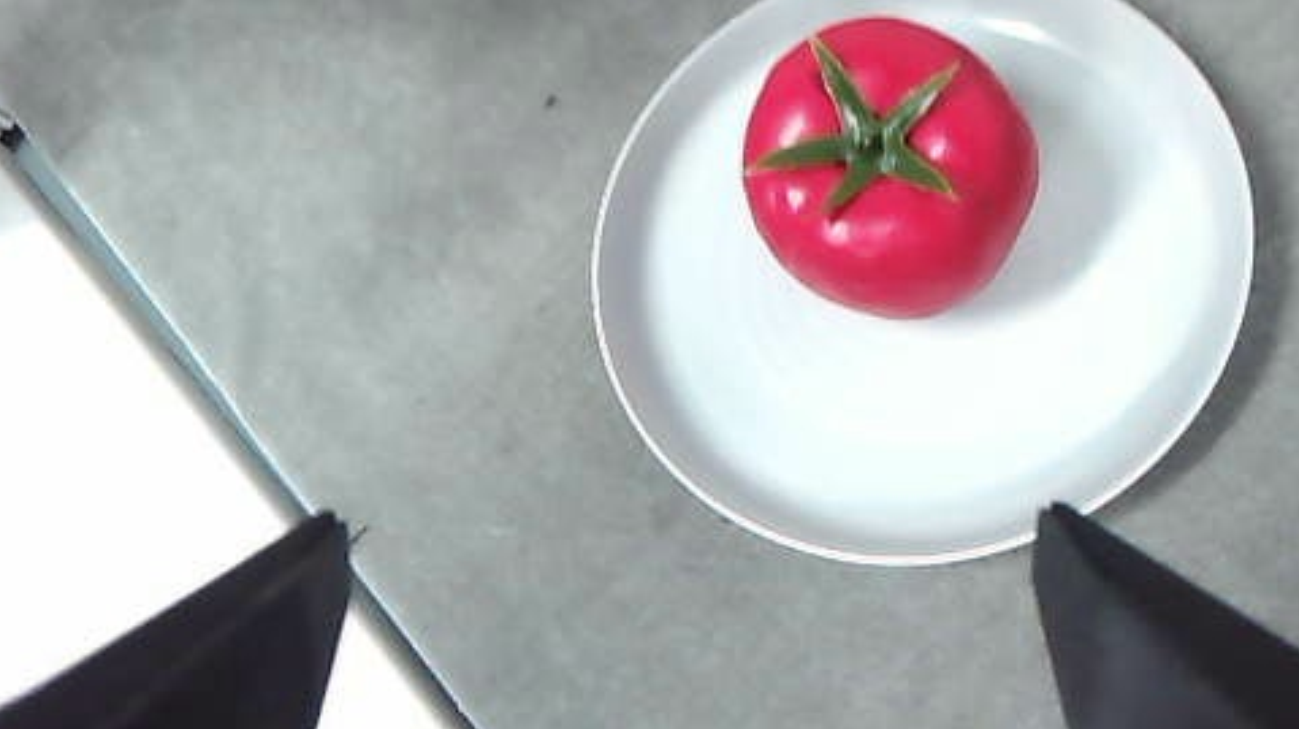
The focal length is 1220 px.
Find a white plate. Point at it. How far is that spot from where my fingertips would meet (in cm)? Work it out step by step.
Where the fingertips would meet: pixel (701, 547), depth: about 12.3 cm
White plate: pixel (852, 434), depth: about 34.4 cm
Forward = object depth - fingertip depth = 34.4 - 12.3 = 22.1 cm
Right of the fingertips: about 4.5 cm
Down from the fingertips: about 2.2 cm
Straight-line distance = sqrt(forward^2 + right^2 + down^2) = sqrt(22.1^2 + 4.5^2 + 2.2^2) = 22.7 cm
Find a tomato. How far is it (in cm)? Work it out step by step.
Location: (890, 150)
Opposite edges: (751, 112), (1023, 221)
Size in the image = sqrt((1023 - 751)^2 + (221 - 112)^2) = 293 px
Real size: about 7.6 cm
Depth = focal length * real size / size in the image = 1220 * 7.6 / 293 = 31.6 cm
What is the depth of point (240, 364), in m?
0.43
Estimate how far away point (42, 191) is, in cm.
50.4
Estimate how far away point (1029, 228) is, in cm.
34.9
